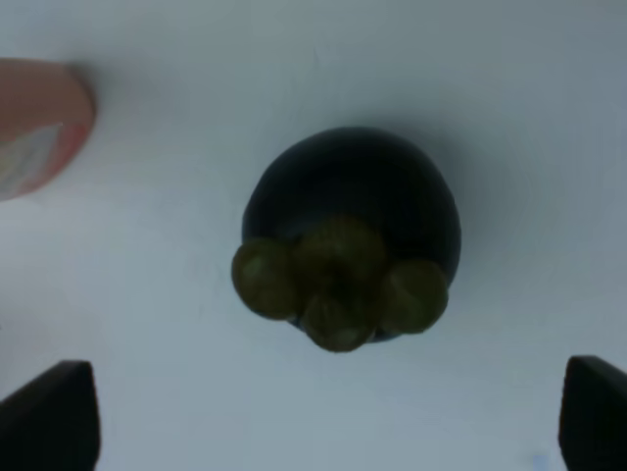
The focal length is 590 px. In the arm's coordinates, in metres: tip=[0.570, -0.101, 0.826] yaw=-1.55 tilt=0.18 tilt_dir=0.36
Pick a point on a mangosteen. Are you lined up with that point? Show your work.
Mangosteen: at (349, 236)
Spot straight below the gripper: (337, 336)
Gap right in the image ≈ 0.002 m
Gap up in the image ≈ 0.024 m
Image right, in the arm's axes = (cos(yaw), sin(yaw)) = (cos(-1.55), sin(-1.55)) = (0.021, -1.000)
Image up, in the arm's axes = (-sin(yaw), cos(yaw)) = (1.000, 0.021)
Move = gap right × image right + gap up × image up = 0.002 × (0.021, -1.000) + 0.024 × (1.000, 0.021) = (0.024, -0.001) m
New position = tip + move = (0.570, -0.101) + (0.024, -0.001) = (0.594, -0.102) m
Length of the move = √(0.024² + (-0.001)²) = 0.024 m
Lined up (within 0.02 m)? 0.024 ≥ 0.02, so no
